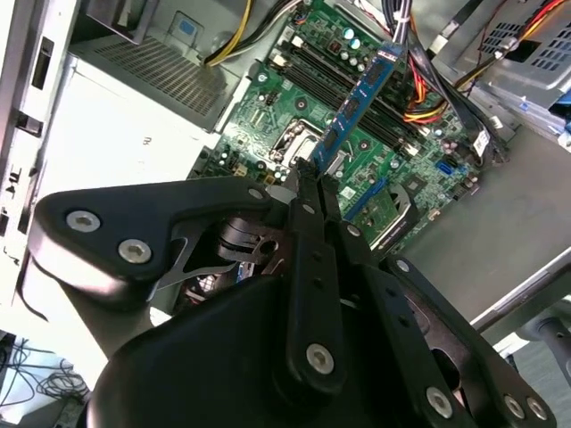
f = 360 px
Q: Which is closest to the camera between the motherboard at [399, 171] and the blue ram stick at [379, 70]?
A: The blue ram stick.
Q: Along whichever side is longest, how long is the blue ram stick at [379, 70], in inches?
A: Maybe 2.4 inches.
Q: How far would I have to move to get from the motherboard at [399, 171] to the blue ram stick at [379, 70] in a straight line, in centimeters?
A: Close to 22.9 centimeters.
